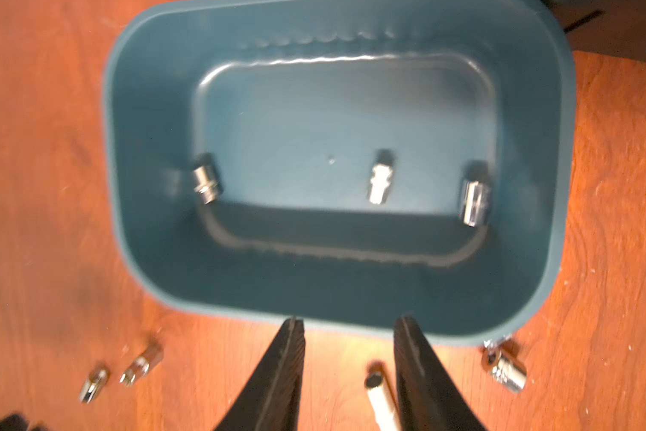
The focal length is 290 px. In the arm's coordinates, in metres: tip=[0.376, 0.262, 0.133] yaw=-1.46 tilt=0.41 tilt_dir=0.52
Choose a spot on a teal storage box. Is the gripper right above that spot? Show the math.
Teal storage box: pixel (294, 86)
Spot straight below the gripper: (383, 234)
Gap right in the image ≈ -0.065 m
Gap up in the image ≈ 0.100 m
Image right, in the arm's axes = (cos(yaw), sin(yaw)) = (cos(-1.46), sin(-1.46)) = (0.111, -0.994)
Image up, in the arm's axes = (-sin(yaw), cos(yaw)) = (0.994, 0.111)
Move = gap right * image right + gap up * image up = -0.065 * (0.111, -0.994) + 0.100 * (0.994, 0.111) = (0.092, 0.076) m
Target = tip + move = (0.376, 0.262) + (0.092, 0.076) = (0.468, 0.338) m
Distance to move = sqrt(0.092^2 + 0.076^2) = 0.119 m
Lined up (within 0.02 m)? 0.119 >= 0.02, so no
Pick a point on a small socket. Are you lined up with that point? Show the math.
Small socket: pixel (149, 359)
Spot straight below the gripper: (383, 234)
Gap right in the image ≈ -0.204 m
Gap up in the image ≈ -0.117 m
Image right, in the arm's axes = (cos(yaw), sin(yaw)) = (cos(-1.46), sin(-1.46)) = (0.111, -0.994)
Image up, in the arm's axes = (-sin(yaw), cos(yaw)) = (0.994, 0.111)
Move = gap right * image right + gap up * image up = -0.204 * (0.111, -0.994) + (-0.117) * (0.994, 0.111) = (-0.139, 0.190) m
Target = tip + move = (0.376, 0.262) + (-0.139, 0.190) = (0.237, 0.452) m
Distance to move = sqrt((-0.139)^2 + 0.190^2) = 0.235 m
Lined up (within 0.02 m)? 0.235 >= 0.02, so no
